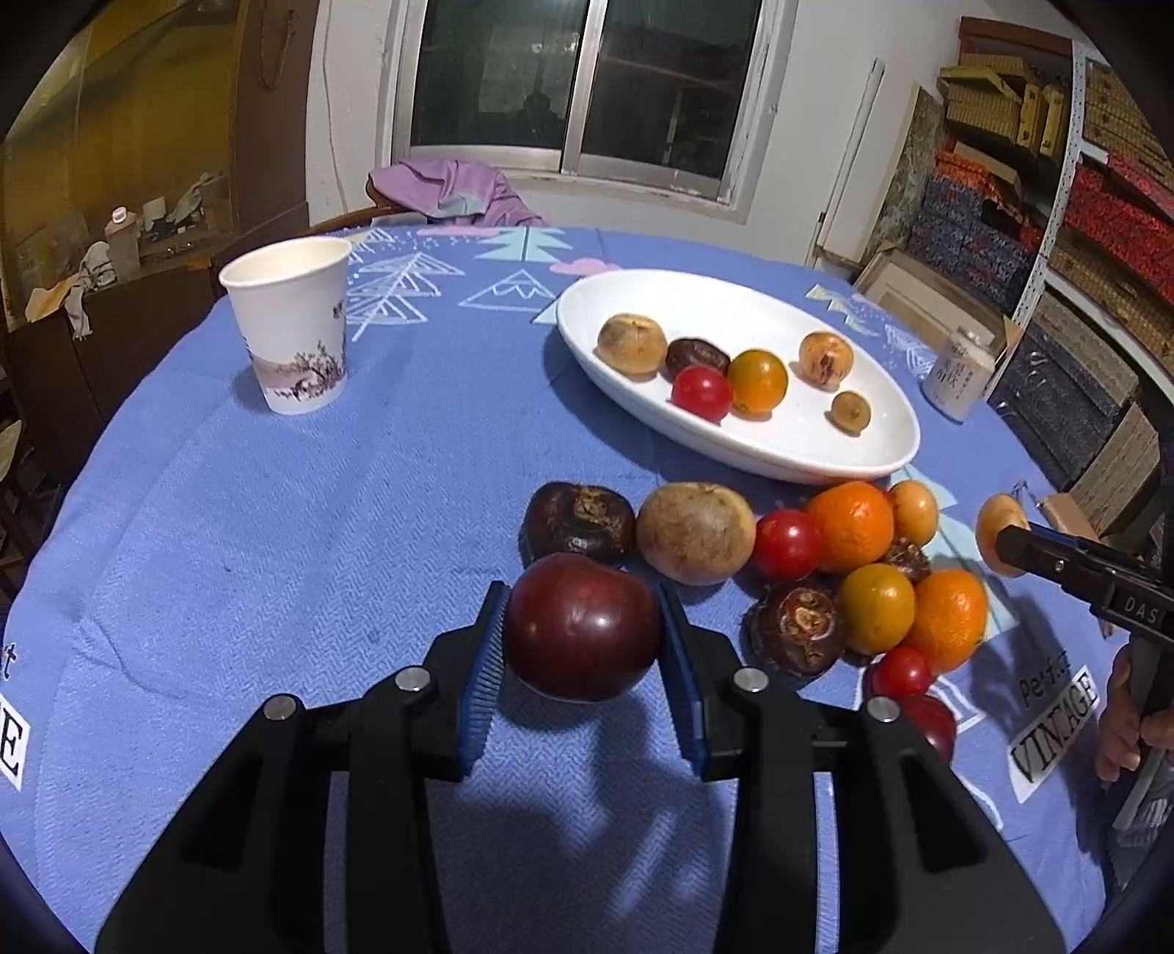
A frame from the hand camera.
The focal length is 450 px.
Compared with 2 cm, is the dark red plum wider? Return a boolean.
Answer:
true
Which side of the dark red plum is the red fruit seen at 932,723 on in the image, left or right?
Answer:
right
